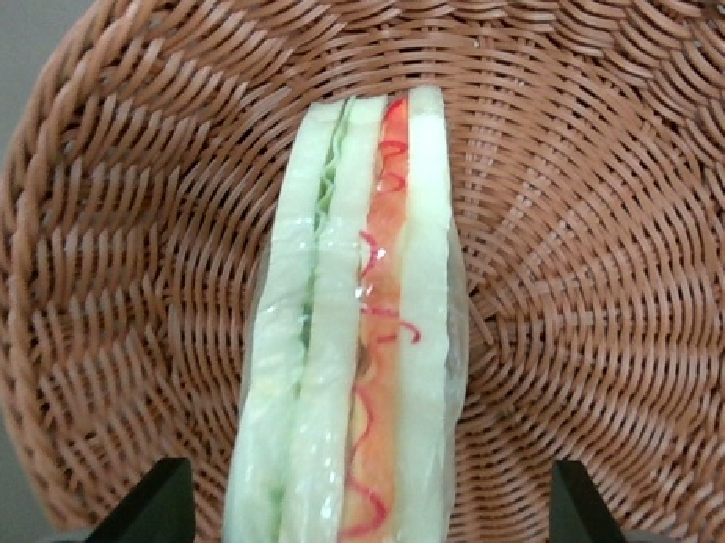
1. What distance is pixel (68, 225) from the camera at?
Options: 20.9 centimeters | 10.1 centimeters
20.9 centimeters
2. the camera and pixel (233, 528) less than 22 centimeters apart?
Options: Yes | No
Yes
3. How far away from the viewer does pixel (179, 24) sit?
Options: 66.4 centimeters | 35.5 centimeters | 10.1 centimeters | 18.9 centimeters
18.9 centimeters
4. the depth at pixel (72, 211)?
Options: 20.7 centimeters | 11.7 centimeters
20.7 centimeters
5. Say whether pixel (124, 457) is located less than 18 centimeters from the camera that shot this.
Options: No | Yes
No
